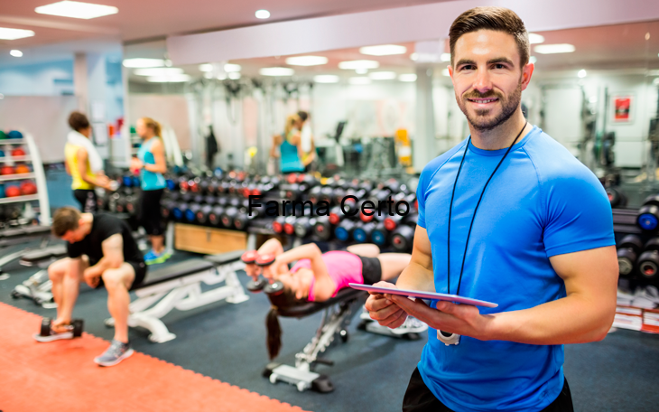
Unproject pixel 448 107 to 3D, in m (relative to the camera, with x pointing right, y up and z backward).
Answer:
(1.35, 1.12, -5.52)

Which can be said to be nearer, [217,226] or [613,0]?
[613,0]

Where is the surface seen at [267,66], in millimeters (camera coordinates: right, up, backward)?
(-708, 1596, -5551)

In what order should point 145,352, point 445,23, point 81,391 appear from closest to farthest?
1. point 81,391
2. point 145,352
3. point 445,23

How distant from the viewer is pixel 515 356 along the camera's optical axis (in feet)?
2.93

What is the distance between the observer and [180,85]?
22.7 ft

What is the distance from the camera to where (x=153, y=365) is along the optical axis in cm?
280

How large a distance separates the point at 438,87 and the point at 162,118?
12.9 feet

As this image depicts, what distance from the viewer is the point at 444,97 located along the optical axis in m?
5.52

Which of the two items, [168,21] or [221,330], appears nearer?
[221,330]

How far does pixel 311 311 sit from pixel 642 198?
3.05 m

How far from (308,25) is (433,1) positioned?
1247 millimetres

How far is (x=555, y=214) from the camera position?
0.80 metres

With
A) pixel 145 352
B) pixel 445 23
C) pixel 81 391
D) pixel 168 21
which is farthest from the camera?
pixel 168 21

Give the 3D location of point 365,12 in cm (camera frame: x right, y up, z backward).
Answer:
(32, 175, -439)

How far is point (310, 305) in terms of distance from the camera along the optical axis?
2.60 meters

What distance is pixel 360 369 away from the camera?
108 inches

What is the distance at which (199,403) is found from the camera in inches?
93.1

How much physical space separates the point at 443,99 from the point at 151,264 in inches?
144

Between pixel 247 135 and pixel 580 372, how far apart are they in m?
5.27

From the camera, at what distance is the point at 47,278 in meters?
4.31

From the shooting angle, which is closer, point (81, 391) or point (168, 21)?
point (81, 391)

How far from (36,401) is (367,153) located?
17.4ft
